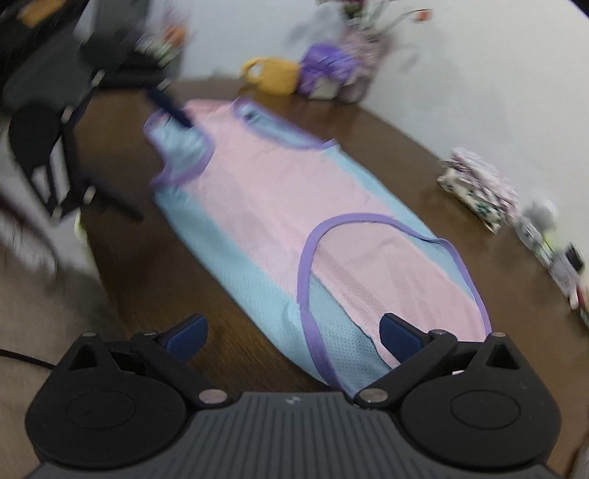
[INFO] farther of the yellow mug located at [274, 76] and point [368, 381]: the yellow mug located at [274, 76]
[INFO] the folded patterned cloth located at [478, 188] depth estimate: 18 inches
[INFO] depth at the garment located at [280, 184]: 13 inches
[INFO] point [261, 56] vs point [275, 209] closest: point [275, 209]
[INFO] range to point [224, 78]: 24 inches
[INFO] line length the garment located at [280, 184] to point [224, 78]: 19 inches
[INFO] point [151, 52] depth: 7 inches
